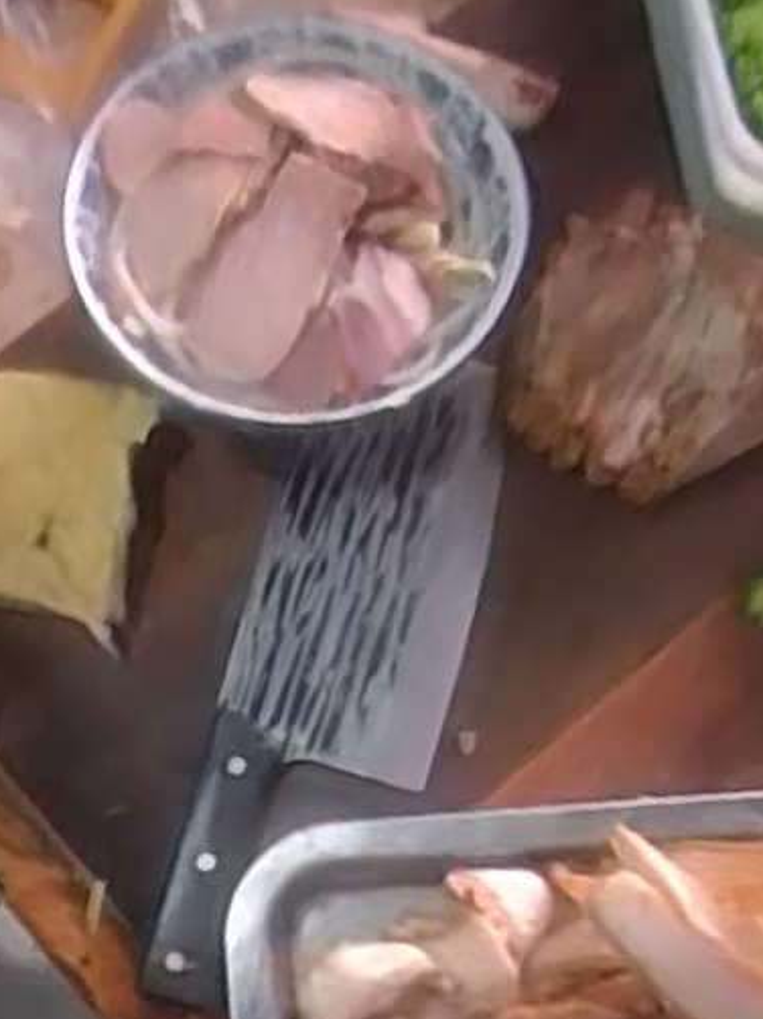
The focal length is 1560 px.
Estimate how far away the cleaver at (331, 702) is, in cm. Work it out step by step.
Endpoints: (380, 423), (212, 1013)
Actual size ≈ 26.0 cm
Size in the image = √((380 − 212)² + (1013 − 423)²) = 613 px
Depth = focal length × actual size / size in the image = 1560 × 26.0 / 613 = 66.2 cm
